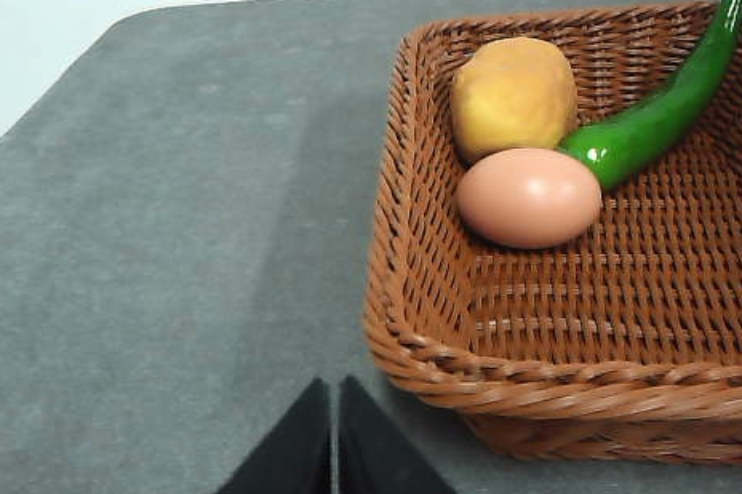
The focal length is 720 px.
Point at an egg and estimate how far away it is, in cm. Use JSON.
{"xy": [530, 195], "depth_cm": 29.8}
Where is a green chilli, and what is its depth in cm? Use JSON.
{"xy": [659, 112], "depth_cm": 35.0}
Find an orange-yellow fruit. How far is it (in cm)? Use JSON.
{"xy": [514, 95], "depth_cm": 33.9}
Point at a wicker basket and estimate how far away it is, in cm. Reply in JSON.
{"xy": [706, 368], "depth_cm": 18.9}
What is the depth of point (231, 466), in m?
0.254
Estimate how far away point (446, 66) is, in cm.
41.2
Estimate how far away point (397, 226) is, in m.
0.259
